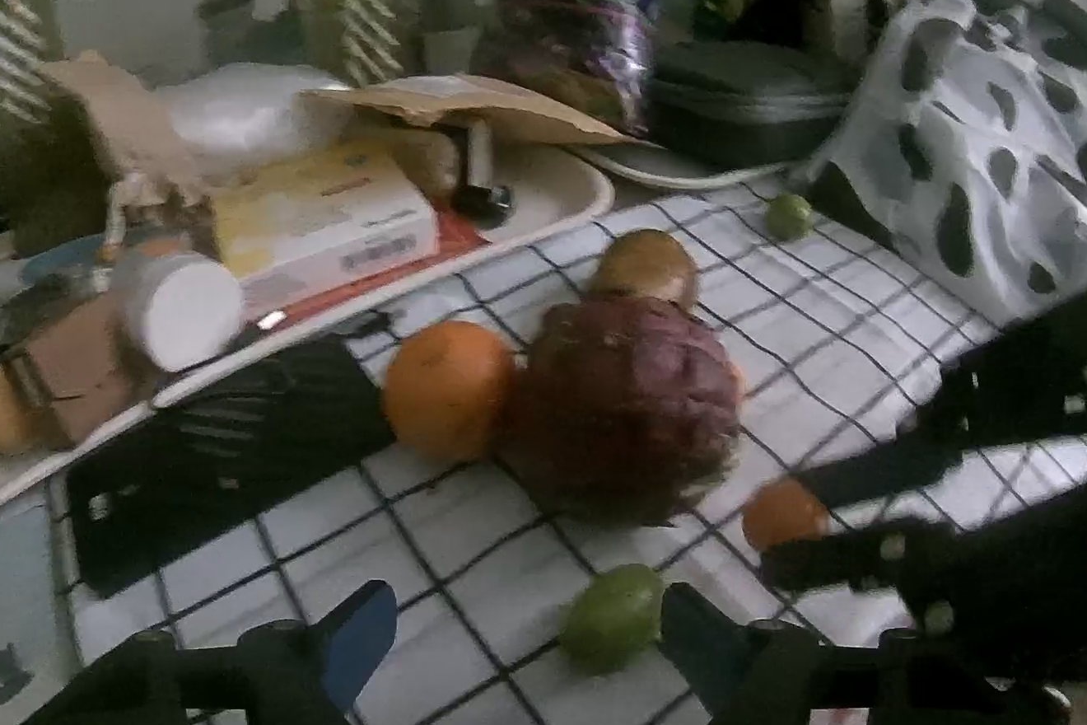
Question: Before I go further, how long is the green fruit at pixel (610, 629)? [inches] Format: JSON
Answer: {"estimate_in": 1.5}

